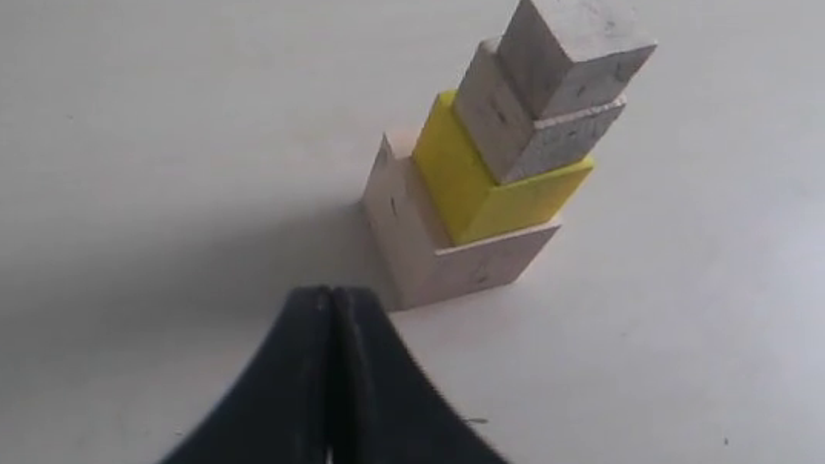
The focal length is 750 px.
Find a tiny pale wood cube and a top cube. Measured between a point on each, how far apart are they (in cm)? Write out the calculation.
Tiny pale wood cube: pixel (434, 269), depth: about 41.7 cm
Top cube: pixel (573, 46), depth: about 29.1 cm
Gap across the image: about 11.3 cm
Depth gap = 41.7 - 29.1 = 12.6 cm
Straight-line distance = sqrt(gap across the image^2 + depth gap^2) = sqrt(11.3^2 + 12.6^2) = 16.9 cm
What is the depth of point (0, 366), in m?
0.414
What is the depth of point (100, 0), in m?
0.573
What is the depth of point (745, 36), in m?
0.646
